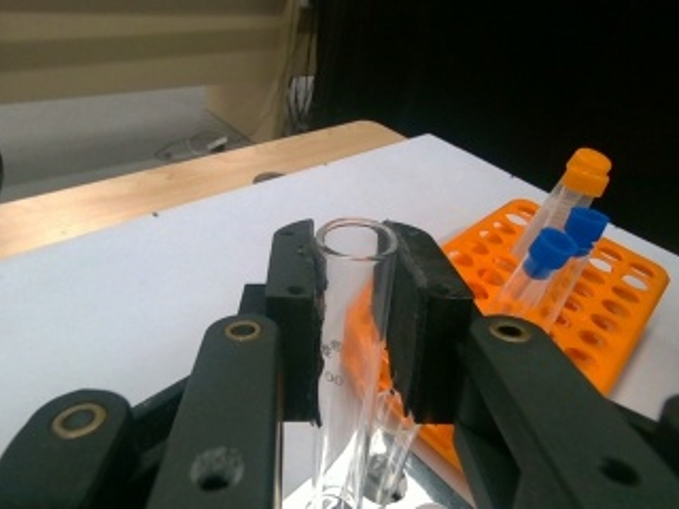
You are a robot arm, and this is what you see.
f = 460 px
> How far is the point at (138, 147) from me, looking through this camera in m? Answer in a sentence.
Measured from the camera, the point at (138, 147) is 1.80 m away.
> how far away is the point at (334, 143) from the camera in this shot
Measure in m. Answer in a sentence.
As far as I can tell, the point at (334, 143) is 0.60 m from the camera.
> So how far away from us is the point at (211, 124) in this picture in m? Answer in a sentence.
Looking through the camera, the point at (211, 124) is about 2.10 m away.
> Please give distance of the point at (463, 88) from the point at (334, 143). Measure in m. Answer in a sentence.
A string stretched from the point at (463, 88) to the point at (334, 143) would measure 0.78 m.
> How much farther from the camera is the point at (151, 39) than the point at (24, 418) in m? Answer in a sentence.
Along the optical axis, the point at (151, 39) is offset behind the point at (24, 418) by 1.21 m.
